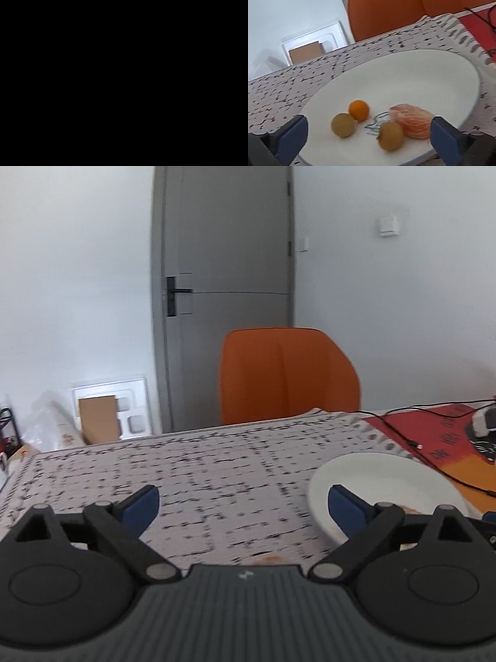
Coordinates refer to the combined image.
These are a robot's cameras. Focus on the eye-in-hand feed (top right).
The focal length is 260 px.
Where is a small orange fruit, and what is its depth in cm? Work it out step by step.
Location: (359, 110)
Edges: (351, 102), (367, 118)
Apparent size = sqrt((367 - 351)^2 + (118 - 102)^2) = 23 px
Physical size: about 2.7 cm
Distance = focal length * physical size / apparent size = 260 * 2.7 / 23 = 30.5 cm
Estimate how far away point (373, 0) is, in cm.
76.2
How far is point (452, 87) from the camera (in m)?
0.271
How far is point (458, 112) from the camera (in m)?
0.226
